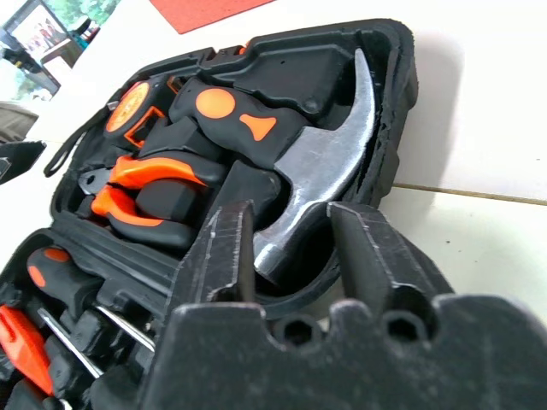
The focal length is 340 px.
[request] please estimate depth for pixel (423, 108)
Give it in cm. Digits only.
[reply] 16.4
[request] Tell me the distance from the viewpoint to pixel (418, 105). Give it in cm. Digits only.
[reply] 16.6
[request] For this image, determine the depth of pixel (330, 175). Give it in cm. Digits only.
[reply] 13.3
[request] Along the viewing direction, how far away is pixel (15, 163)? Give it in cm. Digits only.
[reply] 23.6
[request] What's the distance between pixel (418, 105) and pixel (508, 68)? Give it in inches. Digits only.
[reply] 1.6
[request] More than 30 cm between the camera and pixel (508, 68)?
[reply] no
